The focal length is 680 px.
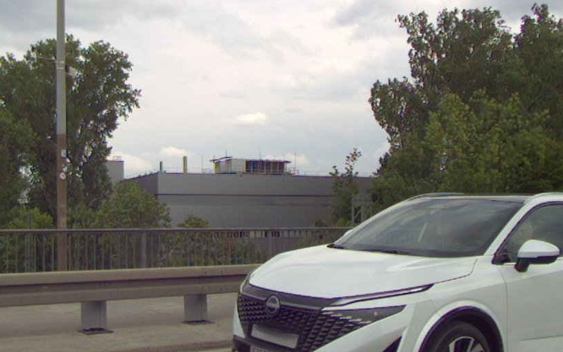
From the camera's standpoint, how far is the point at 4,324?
668 cm

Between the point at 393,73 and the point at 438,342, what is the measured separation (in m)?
80.5

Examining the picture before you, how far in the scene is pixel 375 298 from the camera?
193 inches

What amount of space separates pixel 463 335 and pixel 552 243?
122 centimetres

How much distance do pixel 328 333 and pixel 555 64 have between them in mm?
78280

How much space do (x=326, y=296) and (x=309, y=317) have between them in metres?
0.21

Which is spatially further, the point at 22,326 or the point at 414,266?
the point at 22,326

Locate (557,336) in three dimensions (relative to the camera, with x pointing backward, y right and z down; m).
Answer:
(-5.52, 2.05, 1.18)

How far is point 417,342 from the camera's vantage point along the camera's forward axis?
477 cm

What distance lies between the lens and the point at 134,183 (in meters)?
62.3

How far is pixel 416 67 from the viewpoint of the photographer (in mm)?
83580

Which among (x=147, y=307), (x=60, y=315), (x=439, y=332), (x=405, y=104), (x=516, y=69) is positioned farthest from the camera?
(x=405, y=104)

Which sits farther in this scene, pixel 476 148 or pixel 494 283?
pixel 476 148

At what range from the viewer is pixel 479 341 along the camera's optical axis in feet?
16.1

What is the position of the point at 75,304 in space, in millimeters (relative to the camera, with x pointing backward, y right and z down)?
(-8218, -2613, 1575)

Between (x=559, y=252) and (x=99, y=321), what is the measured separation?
4.45 m

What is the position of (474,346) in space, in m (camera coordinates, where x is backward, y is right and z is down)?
(-4.93, 1.31, 1.14)

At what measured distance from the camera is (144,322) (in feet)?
23.4

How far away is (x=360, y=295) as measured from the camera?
197 inches

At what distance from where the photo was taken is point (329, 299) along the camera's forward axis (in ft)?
16.9

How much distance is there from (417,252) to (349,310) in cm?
70

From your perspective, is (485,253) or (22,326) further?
(22,326)

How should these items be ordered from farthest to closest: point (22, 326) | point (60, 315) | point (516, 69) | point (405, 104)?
1. point (405, 104)
2. point (516, 69)
3. point (60, 315)
4. point (22, 326)
